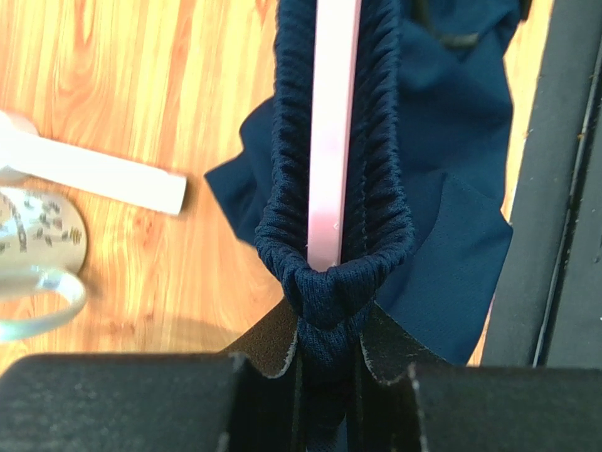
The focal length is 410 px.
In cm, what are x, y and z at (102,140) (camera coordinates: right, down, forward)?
(-16.5, -7.2, 35.3)

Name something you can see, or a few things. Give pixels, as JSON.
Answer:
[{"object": "pink hanger bar", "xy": [333, 142]}, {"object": "waistband", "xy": [332, 311]}]

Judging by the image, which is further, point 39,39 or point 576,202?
point 39,39

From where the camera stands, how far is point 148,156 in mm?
340

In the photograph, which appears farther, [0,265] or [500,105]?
[0,265]

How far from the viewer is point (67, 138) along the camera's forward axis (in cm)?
36.4

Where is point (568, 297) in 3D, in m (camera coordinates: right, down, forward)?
(0.175, 0.047, 0.251)

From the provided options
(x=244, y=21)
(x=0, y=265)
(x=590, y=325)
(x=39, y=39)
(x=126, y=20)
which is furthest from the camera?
(x=39, y=39)

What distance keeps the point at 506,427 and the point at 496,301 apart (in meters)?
0.268

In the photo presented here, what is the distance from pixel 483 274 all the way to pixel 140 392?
0.851 feet

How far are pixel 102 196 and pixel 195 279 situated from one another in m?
0.109

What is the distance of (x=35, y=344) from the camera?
14.84 inches

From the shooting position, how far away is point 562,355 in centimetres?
25.2

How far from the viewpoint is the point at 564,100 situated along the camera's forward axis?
25.3cm

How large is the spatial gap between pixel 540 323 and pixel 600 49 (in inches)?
7.17

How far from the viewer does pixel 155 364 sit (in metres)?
0.034

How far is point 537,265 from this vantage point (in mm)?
259

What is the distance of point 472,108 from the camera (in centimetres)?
25.5
